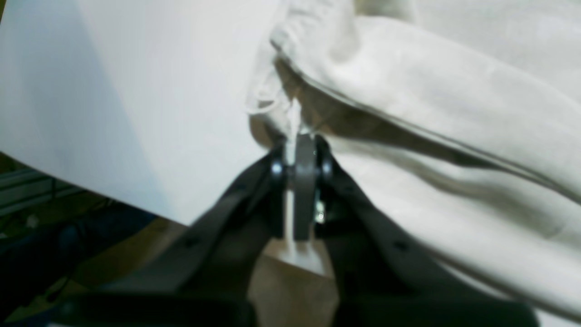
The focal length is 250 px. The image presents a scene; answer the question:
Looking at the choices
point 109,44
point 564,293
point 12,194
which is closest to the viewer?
point 564,293

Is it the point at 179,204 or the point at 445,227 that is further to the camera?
the point at 179,204

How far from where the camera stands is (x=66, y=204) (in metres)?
0.983

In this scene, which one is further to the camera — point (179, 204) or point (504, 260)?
point (179, 204)

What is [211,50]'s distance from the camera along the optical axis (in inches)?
4.95

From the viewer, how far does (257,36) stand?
0.389ft

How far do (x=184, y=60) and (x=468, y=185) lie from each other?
0.499ft

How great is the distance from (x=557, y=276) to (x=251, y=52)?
16.8 centimetres

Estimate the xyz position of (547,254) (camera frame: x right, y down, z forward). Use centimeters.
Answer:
(10.8, 3.8, 10.3)

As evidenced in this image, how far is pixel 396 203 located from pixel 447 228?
26 millimetres

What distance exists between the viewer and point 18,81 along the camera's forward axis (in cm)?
16.9

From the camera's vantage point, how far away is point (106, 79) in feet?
0.485

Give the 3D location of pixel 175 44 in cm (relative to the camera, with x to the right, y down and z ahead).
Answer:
(-6.4, -6.5, 13.1)

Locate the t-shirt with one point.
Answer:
[431, 90]

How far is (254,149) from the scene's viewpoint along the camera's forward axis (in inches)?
5.17

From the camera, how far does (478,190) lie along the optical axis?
107mm

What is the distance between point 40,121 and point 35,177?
350 mm

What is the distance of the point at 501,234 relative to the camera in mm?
108
